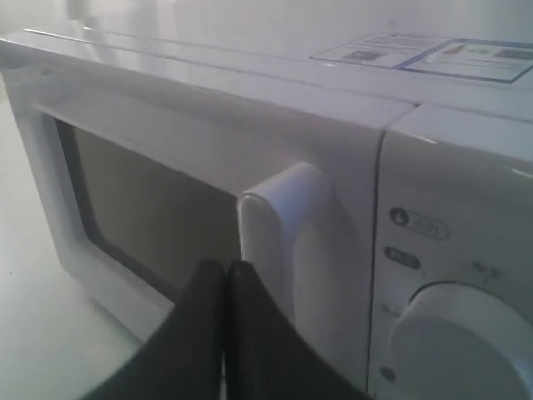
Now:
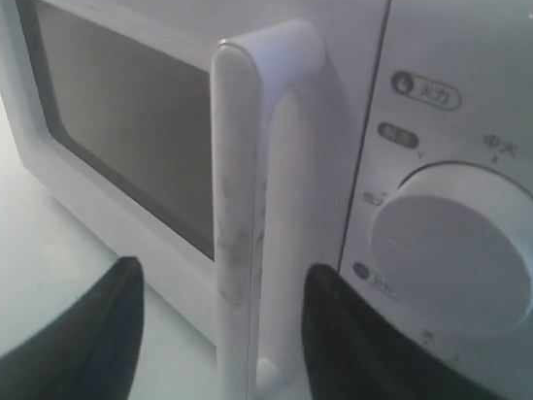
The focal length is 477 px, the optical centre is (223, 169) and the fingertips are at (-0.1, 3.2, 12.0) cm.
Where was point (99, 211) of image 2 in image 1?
[137, 310]
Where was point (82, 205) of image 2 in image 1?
[120, 305]
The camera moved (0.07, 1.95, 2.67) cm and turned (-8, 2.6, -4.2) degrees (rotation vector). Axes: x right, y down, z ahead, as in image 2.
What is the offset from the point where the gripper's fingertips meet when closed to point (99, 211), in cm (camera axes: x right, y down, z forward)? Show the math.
Same point in image 1: (137, 310)
Lens distortion: small
With the camera's turn undone = (137, 310) rotated by (8, -2.6, 4.2) degrees = (110, 234)
Parallax in y = 234 - 211 = 23 px
Pixels from centre = 234 - 169 = 65 px
Depth = (focal length * move down - pixels from centre * move ahead) / parallax = (477 * 1.95 - 65 * 2.67) / 23 = (930.15 - 173.55) / 23 = 756.6 / 23 = 32.9 cm
Right of the camera = (x - centre x) * depth / focal length = (99 - 223) * 32.9 / 477 = -8.6 cm
Down from the camera = (y - centre y) * depth / focal length = (211 - 169) * 32.9 / 477 = 2.9 cm
Offset = (right, down, depth) - fingertips = (-8.6, 2.9, 32.9) - (-0.1, 3.2, 12.0) = (-8.5, -0.3, 20.9) cm
Between the fingers? no
